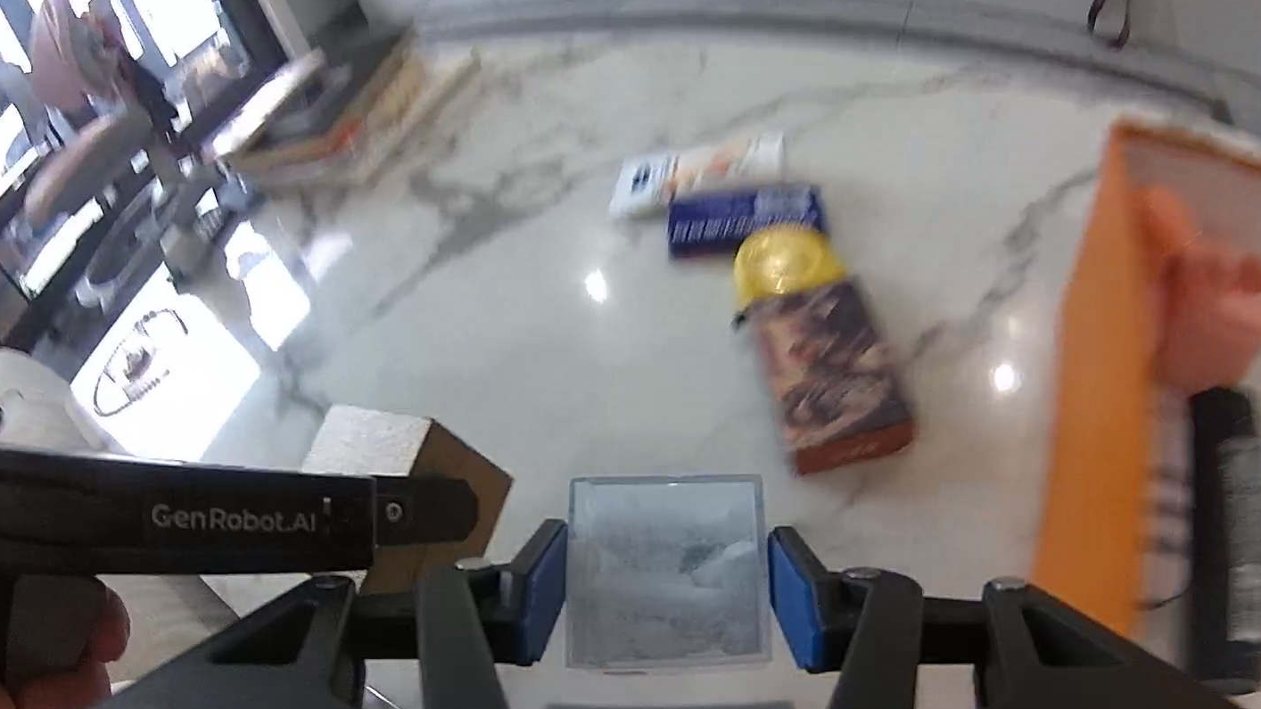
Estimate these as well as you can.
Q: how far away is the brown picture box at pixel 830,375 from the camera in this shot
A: About 0.289 m.
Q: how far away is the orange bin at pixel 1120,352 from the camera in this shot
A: About 0.177 m.
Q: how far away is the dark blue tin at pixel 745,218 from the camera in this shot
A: About 0.375 m.
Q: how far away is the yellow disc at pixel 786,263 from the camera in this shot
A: About 0.338 m.
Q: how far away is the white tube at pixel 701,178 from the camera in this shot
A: About 0.396 m.
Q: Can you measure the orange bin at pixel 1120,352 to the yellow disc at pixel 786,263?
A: About 0.189 m.
